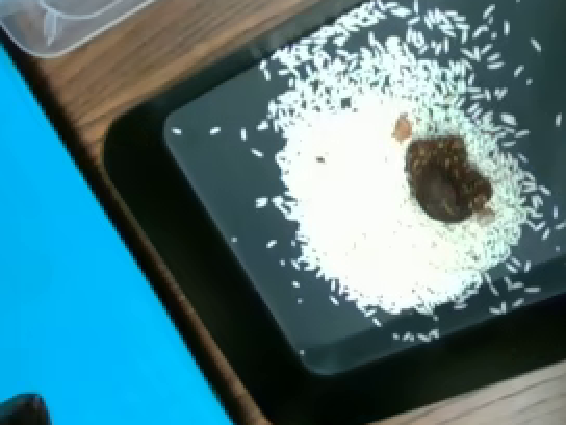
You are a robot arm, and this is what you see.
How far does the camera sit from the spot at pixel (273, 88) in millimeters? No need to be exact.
about 322 millimeters
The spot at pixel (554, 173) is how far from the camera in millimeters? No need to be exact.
about 296 millimeters
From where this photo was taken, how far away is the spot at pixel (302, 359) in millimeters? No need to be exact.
about 379 millimeters
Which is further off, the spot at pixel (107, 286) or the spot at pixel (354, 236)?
the spot at pixel (107, 286)
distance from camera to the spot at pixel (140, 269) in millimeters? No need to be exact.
about 382 millimeters
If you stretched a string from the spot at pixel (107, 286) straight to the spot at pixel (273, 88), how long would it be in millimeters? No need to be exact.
about 159 millimeters
